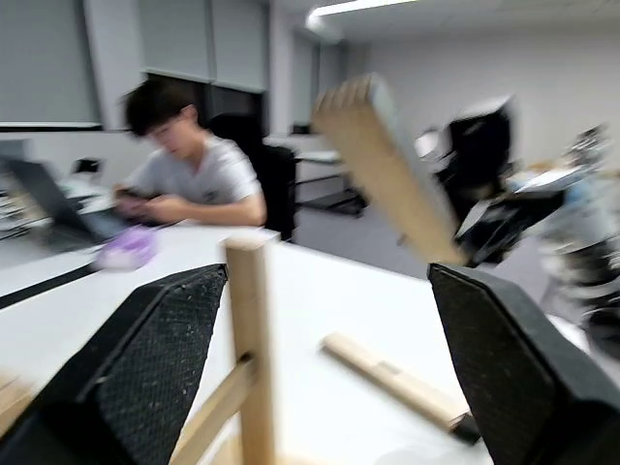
Of the spot at x=398, y=370 and the spot at x=172, y=431, the camera is farther from the spot at x=398, y=370.
The distance between the lens and the spot at x=196, y=142 is 101.6 centimeters.
From the lens, the spot at x=177, y=392 is about 7.1 centimeters away.
Between the spot at x=35, y=294 and the spot at x=216, y=302, the one closer to the camera is the spot at x=216, y=302.
Measured from the camera, the spot at x=9, y=309 is 50.6 centimeters away.
From the spot at x=398, y=370 to the spot at x=216, y=302 it is 40.3 centimeters.
